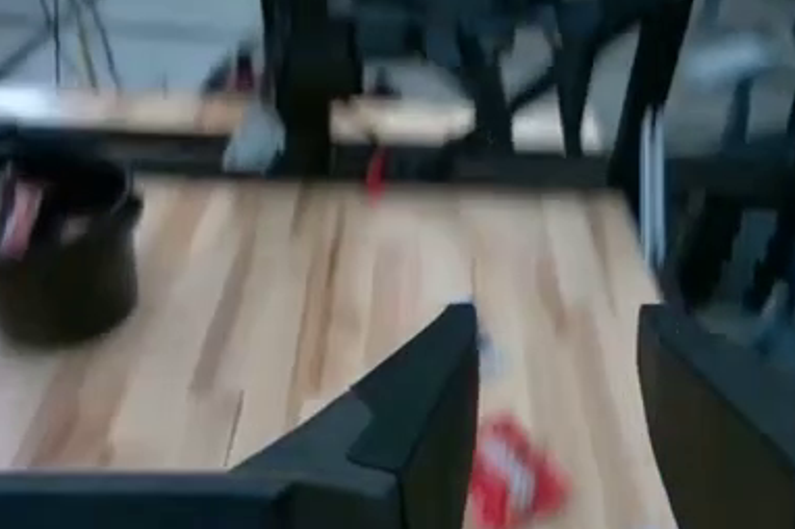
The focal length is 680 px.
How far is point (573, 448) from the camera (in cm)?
51.1
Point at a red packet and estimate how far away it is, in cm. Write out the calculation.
Position in the image: (519, 486)
Opposite edges: (484, 424), (530, 520)
Size in pixels = √((530 - 484)² + (520 - 424)²) = 106 px
Physical size ≈ 7.9 cm
Depth = focal length × physical size / size in pixels = 680 × 7.9 / 106 = 50.7 cm
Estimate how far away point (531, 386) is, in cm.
55.4
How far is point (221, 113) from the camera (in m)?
0.82
